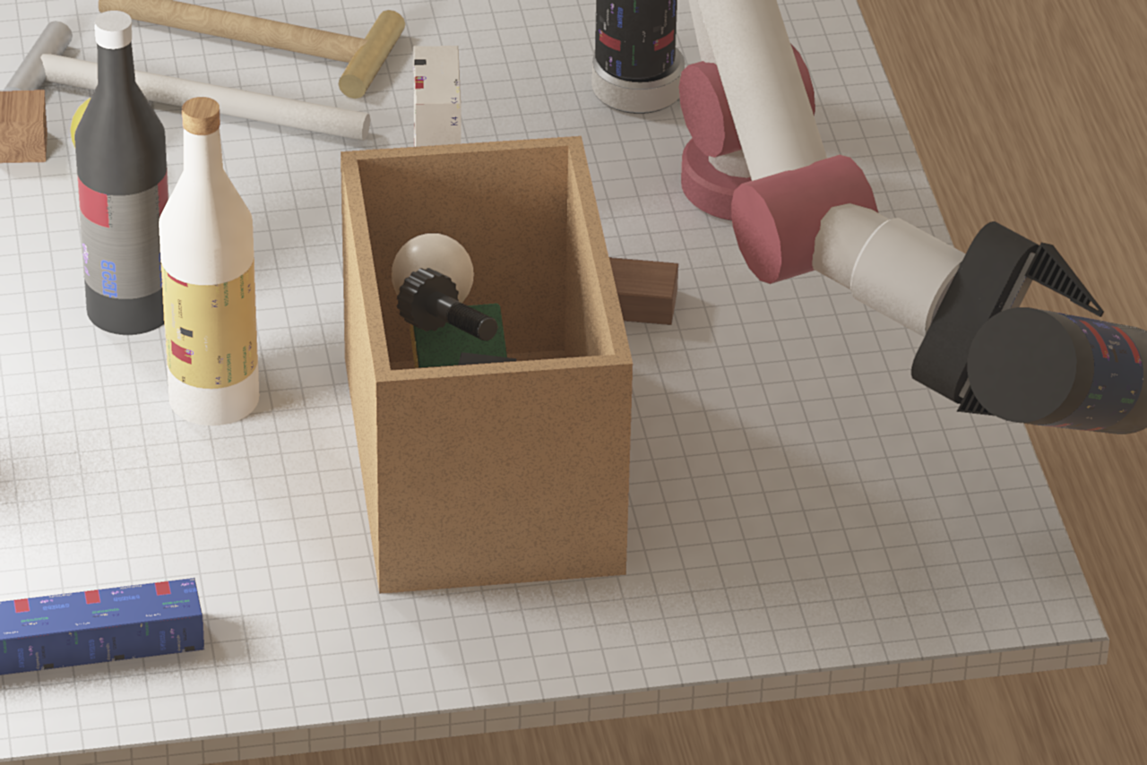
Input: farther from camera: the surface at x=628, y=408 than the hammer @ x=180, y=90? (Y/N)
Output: N
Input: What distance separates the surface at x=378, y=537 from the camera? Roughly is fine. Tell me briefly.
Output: 12 ft, roughly.
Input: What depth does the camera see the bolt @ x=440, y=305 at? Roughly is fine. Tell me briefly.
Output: Depth: 12 ft.
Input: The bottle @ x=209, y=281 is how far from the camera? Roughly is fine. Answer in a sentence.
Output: The bottle @ x=209, y=281 sits about 12 ft away.
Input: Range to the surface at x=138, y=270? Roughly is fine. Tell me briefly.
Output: Roughly 12 ft.
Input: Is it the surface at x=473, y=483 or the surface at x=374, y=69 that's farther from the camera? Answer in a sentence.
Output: The surface at x=374, y=69 is the farther one.
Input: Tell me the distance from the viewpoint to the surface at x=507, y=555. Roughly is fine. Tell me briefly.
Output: Approximately 12 ft.
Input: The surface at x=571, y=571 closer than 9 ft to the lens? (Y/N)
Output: N
